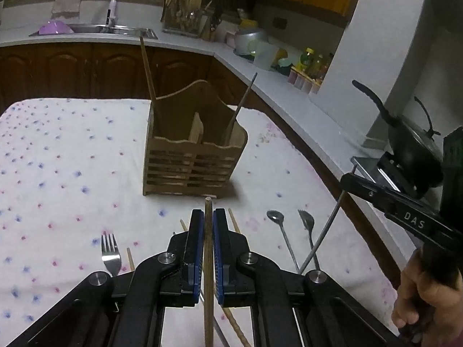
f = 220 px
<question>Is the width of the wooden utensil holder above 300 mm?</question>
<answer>nope</answer>
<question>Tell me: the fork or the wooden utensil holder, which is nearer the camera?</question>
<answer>the fork</answer>
